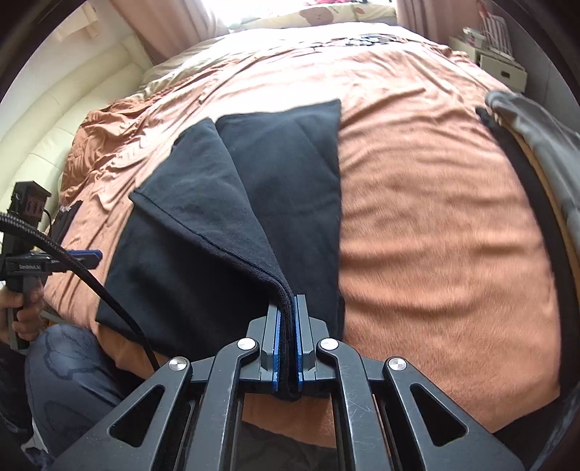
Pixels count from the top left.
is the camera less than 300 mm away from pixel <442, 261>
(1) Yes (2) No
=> (1) Yes
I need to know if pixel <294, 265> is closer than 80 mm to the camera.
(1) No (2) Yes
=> (1) No
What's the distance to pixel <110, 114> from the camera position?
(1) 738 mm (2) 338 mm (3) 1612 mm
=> (1) 738 mm
